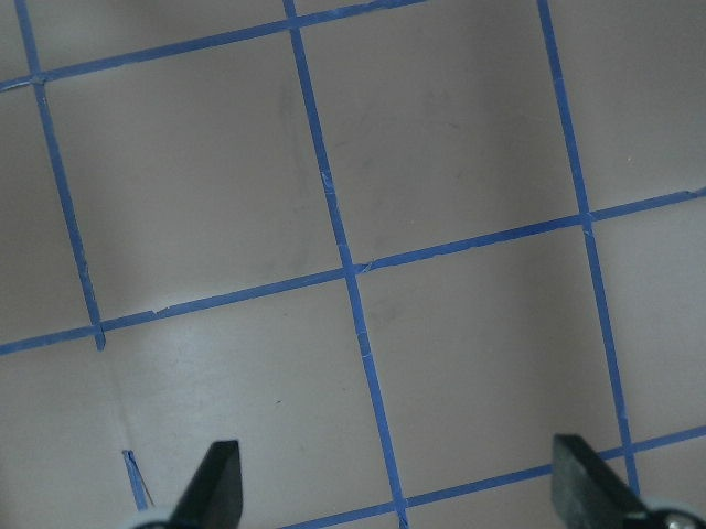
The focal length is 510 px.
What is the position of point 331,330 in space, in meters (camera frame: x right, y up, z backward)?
(-0.023, -0.064, -0.499)

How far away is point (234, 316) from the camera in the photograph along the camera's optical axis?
49.4cm

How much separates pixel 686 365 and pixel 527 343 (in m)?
0.165

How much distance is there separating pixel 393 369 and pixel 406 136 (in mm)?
227

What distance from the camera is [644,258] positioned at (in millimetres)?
507

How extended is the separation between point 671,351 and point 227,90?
0.504 m

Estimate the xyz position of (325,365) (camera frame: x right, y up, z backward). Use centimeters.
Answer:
(-2.9, -9.8, -50.0)

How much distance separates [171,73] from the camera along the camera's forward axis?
479mm

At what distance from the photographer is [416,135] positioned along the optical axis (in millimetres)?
491

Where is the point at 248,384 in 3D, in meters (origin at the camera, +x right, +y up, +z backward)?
(-0.103, -0.116, -0.498)

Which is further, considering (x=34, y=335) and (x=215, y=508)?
(x=34, y=335)

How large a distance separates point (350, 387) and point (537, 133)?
306 mm

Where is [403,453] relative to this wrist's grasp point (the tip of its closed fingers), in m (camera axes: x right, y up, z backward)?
(0.036, -0.130, -0.348)

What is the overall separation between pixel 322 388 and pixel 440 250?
177mm

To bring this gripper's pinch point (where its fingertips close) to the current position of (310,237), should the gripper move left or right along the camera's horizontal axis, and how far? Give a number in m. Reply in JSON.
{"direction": "left", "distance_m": 0.055}

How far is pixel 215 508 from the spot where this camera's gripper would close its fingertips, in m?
0.060

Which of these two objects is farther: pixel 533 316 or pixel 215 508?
pixel 533 316

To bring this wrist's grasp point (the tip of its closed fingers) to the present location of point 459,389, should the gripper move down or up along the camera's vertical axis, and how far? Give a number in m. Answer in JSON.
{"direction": "down", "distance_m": 0.066}

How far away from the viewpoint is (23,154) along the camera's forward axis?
1.566ft

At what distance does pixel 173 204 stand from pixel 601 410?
0.467 meters

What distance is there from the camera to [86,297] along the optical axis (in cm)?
48.7

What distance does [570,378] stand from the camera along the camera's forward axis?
51.1 centimetres

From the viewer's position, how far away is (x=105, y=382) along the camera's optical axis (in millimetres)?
493

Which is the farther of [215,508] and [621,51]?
[621,51]

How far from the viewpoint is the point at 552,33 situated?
1.611ft
